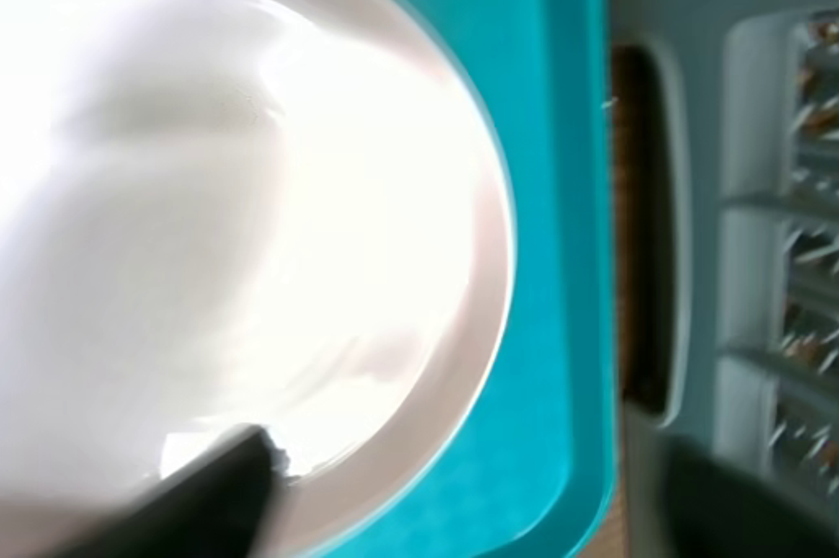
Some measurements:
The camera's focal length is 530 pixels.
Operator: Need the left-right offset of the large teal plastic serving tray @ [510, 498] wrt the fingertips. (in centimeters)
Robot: 1.8 cm right
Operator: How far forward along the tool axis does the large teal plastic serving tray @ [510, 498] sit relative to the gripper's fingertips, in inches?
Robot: About 3.7 in
